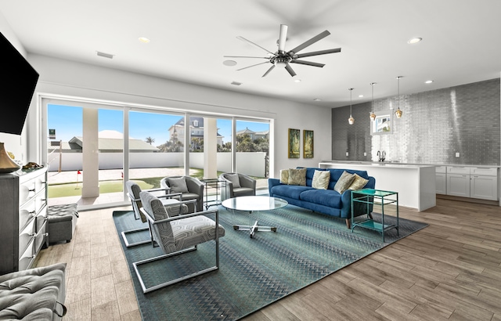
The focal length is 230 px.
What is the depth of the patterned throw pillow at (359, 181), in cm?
421.5
